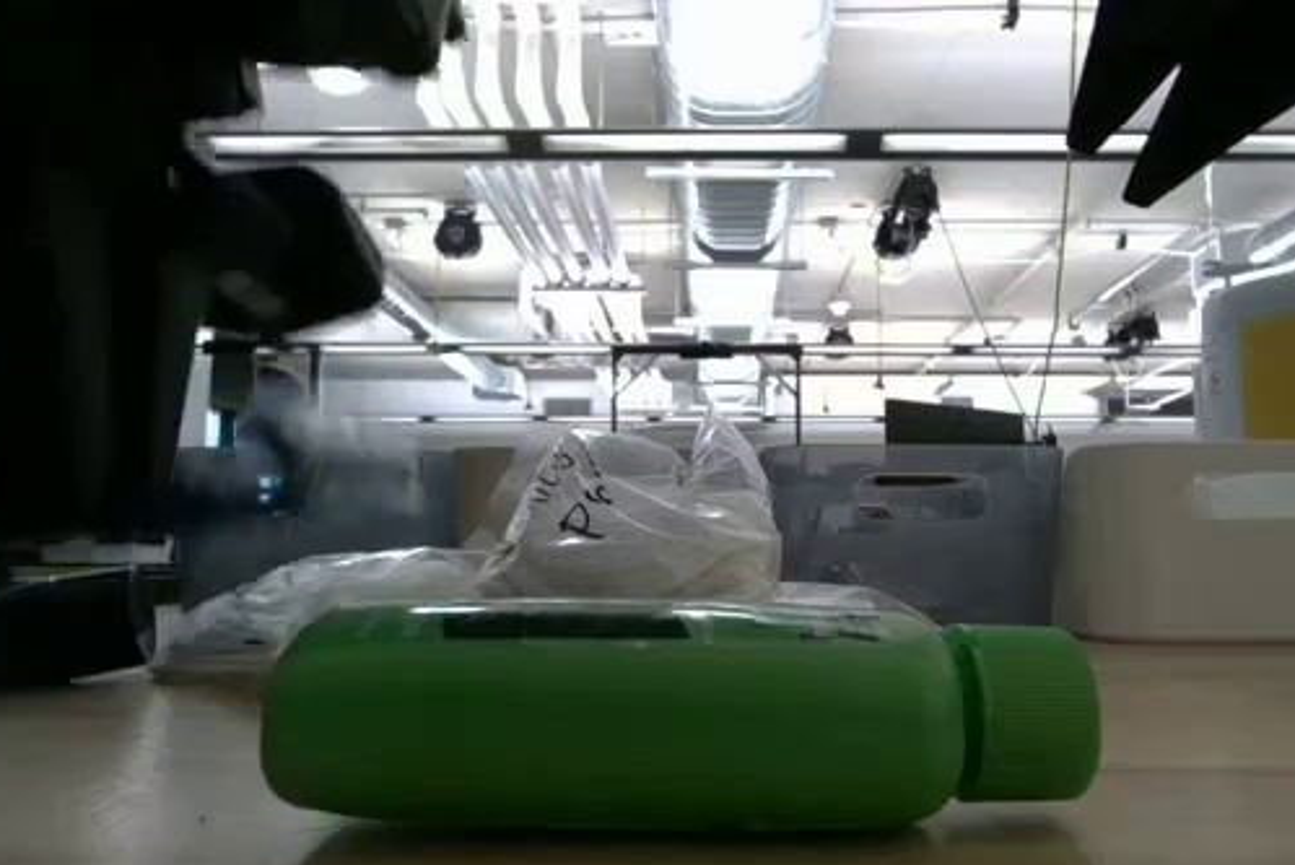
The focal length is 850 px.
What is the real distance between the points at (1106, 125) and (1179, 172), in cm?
5.9
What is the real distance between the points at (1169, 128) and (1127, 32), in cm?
7.0
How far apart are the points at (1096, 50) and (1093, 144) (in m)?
0.030
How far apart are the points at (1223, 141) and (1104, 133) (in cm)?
6.6
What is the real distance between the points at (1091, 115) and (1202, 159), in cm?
6.6
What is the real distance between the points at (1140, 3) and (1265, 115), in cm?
8.1
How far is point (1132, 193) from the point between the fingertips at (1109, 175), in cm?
2.7
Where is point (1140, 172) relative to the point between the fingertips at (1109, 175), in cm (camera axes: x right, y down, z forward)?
2.1, -0.7, 1.8
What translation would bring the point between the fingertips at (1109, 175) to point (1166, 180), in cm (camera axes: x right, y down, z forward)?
2.7, -0.2, 1.1
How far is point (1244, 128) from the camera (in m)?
0.314
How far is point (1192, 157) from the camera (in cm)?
31.9
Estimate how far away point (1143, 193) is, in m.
0.329
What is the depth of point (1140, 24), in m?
0.271
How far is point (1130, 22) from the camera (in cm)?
27.4
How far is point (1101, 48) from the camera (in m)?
0.281
